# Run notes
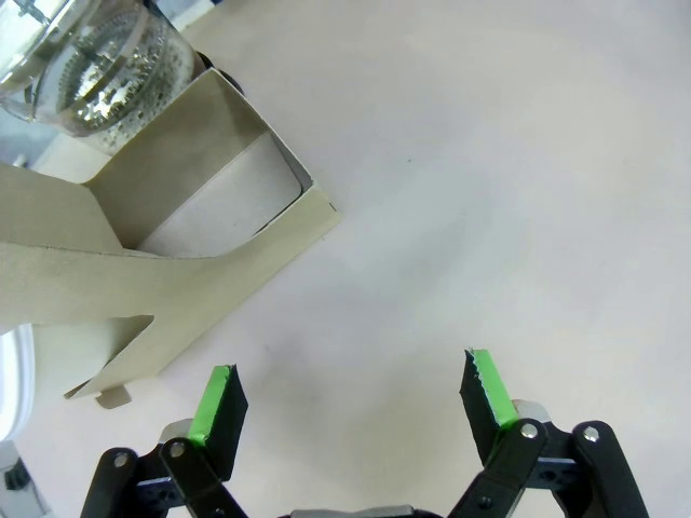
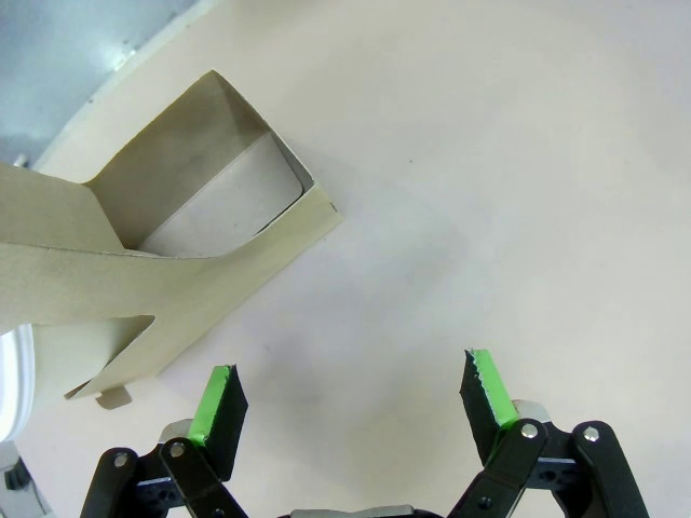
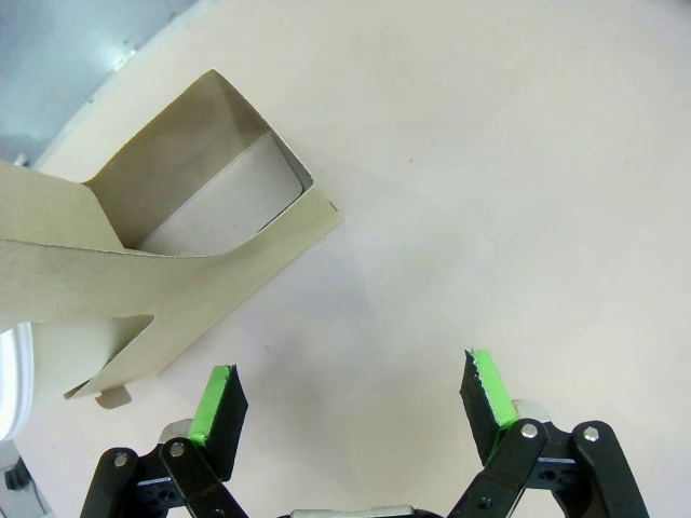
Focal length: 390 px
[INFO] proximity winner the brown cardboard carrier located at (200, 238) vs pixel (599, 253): pixel (599, 253)
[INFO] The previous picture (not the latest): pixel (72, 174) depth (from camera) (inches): 11.1
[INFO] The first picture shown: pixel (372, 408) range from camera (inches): 9.1
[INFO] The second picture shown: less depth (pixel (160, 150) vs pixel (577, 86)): pixel (160, 150)
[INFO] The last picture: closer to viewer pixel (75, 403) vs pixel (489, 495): pixel (489, 495)
